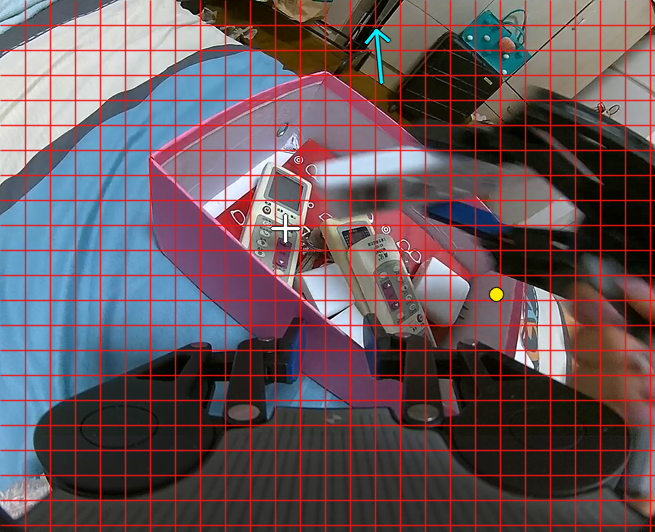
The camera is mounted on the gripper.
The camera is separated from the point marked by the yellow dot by 29 centimeters.
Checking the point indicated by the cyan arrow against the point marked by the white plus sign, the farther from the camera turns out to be the point indicated by the cyan arrow.
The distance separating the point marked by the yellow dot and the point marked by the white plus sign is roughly 22 centimeters.
